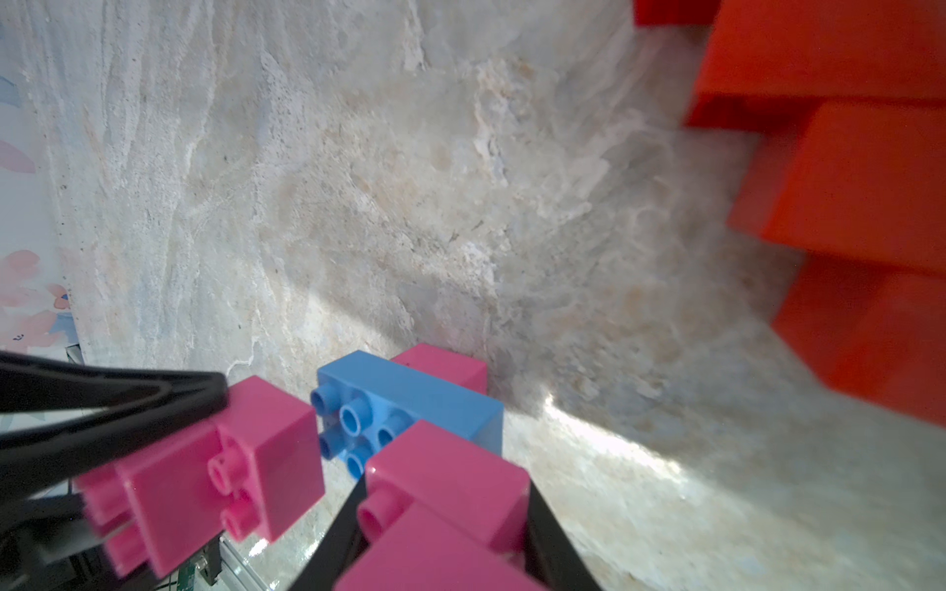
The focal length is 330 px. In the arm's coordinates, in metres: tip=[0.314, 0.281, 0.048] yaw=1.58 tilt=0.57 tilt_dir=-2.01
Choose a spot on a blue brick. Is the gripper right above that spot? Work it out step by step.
Blue brick: pixel (425, 399)
Where the gripper would land: (502, 420)
Offset right in the image ~ -0.011 m
Offset up in the image ~ 0.021 m
Image right, in the arm's axes = (cos(yaw), sin(yaw)) = (cos(1.58), sin(1.58)) = (-0.009, 1.000)
Image up, in the arm's axes = (-sin(yaw), cos(yaw)) = (-1.000, -0.009)
Move = offset right * image right + offset up * image up = -0.011 * (-0.009, 1.000) + 0.021 * (-1.000, -0.009) = (-0.021, -0.011) m
Target = tip + move = (0.314, 0.281) + (-0.021, -0.011) = (0.293, 0.270) m
Distance to move = sqrt((-0.021)**2 + (-0.011)**2) = 0.024 m
Lined up (within 0.02 m)? 0.024 >= 0.02, so no
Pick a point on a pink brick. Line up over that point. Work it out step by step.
Pink brick: pixel (219, 471)
Where the gripper would land: (502, 420)
Offset right in the image ~ -0.045 m
Offset up in the image ~ 0.012 m (measured parallel to the ground, though from here the point appears below the landing spot)
Image right, in the arm's axes = (cos(yaw), sin(yaw)) = (cos(1.58), sin(1.58)) = (-0.009, 1.000)
Image up, in the arm's axes = (-sin(yaw), cos(yaw)) = (-1.000, -0.009)
Move = offset right * image right + offset up * image up = -0.045 * (-0.009, 1.000) + 0.012 * (-1.000, -0.009) = (-0.012, -0.045) m
Target = tip + move = (0.314, 0.281) + (-0.012, -0.045) = (0.302, 0.236) m
Distance to move = sqrt((-0.012)**2 + (-0.045)**2) = 0.047 m
Lined up to begin with (within 0.02 m)? 0.047 >= 0.02, so no
